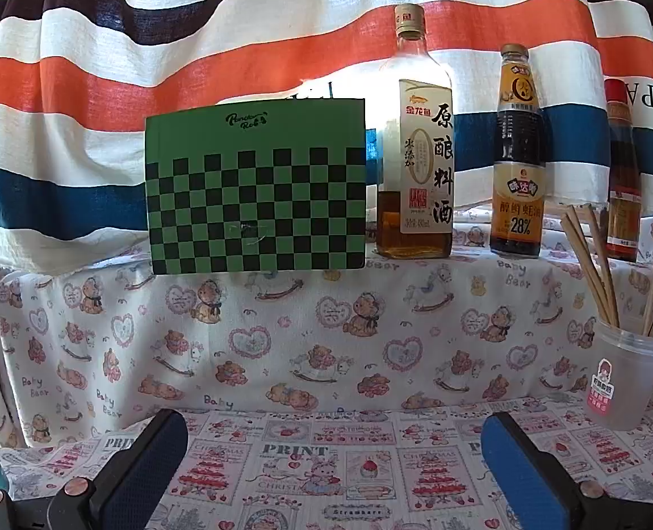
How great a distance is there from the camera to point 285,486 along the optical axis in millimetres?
209

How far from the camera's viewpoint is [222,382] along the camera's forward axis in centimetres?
29.7

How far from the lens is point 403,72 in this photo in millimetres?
268

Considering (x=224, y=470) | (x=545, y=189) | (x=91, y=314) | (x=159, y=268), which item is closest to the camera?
(x=224, y=470)

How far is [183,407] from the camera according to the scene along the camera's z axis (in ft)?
1.001

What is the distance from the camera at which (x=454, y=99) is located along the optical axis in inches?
12.74

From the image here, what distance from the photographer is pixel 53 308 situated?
0.932ft

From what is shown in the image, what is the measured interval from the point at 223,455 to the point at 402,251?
0.230 meters

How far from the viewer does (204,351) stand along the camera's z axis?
286 millimetres

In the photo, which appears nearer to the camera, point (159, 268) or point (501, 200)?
point (159, 268)

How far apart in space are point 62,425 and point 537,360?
0.556 metres

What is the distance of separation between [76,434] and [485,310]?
18.81 inches

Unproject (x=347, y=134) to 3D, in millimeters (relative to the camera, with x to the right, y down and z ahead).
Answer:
(15, -96, 241)

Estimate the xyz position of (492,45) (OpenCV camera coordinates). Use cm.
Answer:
(18.4, -26.0, 30.9)

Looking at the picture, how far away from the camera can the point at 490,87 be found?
0.323 m

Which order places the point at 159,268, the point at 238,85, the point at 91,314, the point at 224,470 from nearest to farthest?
1. the point at 224,470
2. the point at 159,268
3. the point at 91,314
4. the point at 238,85

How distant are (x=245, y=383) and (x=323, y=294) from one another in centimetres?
11.1

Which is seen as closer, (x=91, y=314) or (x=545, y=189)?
(x=91, y=314)

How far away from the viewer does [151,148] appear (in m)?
0.239

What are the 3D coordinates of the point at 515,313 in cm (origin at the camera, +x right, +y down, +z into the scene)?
(17.8, 4.1, 29.2)

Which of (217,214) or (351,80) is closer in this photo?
(217,214)

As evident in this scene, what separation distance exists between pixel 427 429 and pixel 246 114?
299mm

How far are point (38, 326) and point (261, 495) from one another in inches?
12.17
